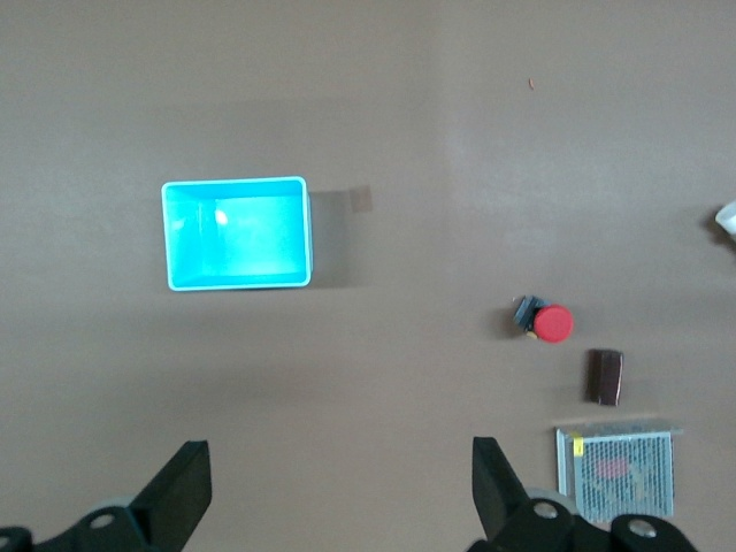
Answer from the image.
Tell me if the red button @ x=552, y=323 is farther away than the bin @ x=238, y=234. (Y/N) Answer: N
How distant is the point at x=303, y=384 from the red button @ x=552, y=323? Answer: about 0.285 m
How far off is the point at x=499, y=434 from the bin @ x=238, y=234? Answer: about 0.387 m
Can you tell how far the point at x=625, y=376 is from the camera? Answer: about 0.524 m
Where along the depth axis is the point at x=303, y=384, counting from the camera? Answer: about 0.526 m
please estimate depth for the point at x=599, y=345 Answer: about 0.521 m
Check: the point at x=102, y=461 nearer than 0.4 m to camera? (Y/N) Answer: N
